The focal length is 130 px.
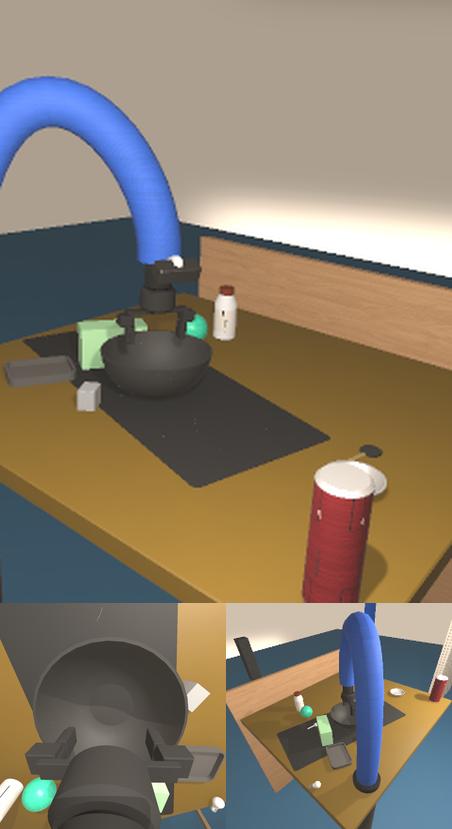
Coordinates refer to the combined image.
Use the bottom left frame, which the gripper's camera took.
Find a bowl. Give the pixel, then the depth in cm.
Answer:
[110,696], 20.2 cm

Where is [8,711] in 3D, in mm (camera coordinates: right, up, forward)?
(-176, 7, 217)

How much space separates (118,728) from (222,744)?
20.1cm

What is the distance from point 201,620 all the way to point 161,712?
12.8cm

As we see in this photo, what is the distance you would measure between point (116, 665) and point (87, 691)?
2.34 inches

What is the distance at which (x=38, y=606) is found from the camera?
0.161m

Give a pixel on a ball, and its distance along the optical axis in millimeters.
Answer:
(38,795), 228 millimeters

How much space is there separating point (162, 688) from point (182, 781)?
0.763ft

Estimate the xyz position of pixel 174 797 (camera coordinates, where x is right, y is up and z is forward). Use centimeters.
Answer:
(14.4, -19.0, 30.2)

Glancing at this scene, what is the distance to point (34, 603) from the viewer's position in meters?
0.159

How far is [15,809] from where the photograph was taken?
0.320 metres

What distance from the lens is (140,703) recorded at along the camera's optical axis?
0.665ft

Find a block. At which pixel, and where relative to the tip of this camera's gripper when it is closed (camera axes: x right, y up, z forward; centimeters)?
[194,694], offset (11.1, 4.9, 3.4)

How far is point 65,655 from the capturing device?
0.122 meters

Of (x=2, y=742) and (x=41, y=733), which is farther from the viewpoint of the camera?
(x=2, y=742)

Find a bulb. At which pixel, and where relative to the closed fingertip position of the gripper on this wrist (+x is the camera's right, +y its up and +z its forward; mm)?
(217, 804), offset (232, -174, 146)

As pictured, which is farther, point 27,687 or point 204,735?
point 204,735

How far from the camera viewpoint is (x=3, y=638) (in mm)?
174

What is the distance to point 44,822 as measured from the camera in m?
0.341

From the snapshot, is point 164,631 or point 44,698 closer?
point 44,698

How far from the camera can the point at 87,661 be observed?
15.5cm

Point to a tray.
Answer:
(204, 763)
